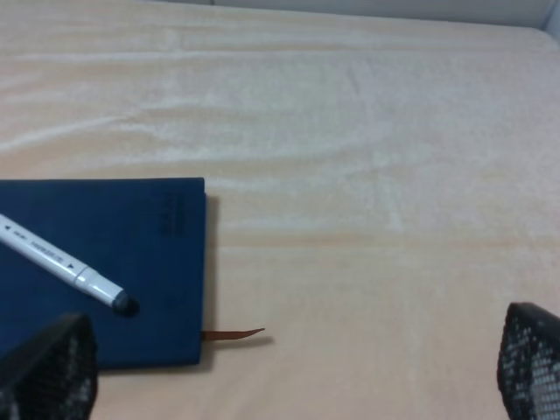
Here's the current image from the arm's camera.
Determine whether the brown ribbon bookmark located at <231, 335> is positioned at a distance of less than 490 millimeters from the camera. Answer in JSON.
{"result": true}
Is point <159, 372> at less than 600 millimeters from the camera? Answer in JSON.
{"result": true}
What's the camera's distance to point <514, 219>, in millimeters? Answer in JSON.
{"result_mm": 460}
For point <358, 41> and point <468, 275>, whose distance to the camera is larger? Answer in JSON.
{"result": "point <358, 41>"}
